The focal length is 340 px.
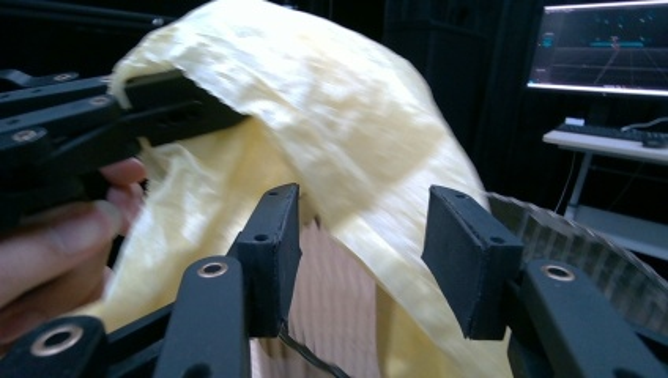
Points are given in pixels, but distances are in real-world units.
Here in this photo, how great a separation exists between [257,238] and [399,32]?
1621mm

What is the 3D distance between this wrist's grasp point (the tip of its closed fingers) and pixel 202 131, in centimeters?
7.5

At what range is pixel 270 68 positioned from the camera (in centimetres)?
13.9

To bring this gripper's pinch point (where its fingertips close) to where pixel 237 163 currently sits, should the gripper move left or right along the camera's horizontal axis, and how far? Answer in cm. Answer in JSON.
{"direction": "left", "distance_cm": 4.9}

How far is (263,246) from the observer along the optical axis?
7.2 cm

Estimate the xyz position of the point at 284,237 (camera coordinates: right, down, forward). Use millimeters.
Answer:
(-11, 11, 78)

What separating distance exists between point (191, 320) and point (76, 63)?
1.08m

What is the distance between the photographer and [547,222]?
0.22 metres

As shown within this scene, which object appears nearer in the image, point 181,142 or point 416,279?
point 416,279

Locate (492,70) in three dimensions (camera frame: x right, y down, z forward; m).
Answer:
(0.894, -0.673, 1.902)

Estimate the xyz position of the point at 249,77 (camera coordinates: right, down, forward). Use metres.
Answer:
(-0.032, -0.044, 0.133)

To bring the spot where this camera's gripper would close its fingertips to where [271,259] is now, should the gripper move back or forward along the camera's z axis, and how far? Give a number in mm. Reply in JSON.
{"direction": "back", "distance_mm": 40}

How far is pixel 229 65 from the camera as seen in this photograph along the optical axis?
0.436ft

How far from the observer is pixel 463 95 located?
69.34 inches

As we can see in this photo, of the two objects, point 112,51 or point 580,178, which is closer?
point 112,51

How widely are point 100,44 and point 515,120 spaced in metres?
1.90

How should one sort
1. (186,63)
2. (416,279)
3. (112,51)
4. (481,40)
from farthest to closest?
(481,40) → (112,51) → (186,63) → (416,279)

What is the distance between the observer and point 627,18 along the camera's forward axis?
4.353 ft

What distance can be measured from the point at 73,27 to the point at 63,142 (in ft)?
3.23

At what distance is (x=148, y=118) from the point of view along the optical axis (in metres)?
0.13

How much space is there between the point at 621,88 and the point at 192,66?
1.80m

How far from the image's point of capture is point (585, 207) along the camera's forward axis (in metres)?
1.58

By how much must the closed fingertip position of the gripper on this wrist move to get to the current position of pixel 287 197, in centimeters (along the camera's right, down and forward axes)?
(-2.1, -0.6, -1.8)

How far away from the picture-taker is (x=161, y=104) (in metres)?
0.13

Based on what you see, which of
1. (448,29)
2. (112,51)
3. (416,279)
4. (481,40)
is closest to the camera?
(416,279)

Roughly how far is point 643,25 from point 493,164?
0.88 m

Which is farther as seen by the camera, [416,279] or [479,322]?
[416,279]
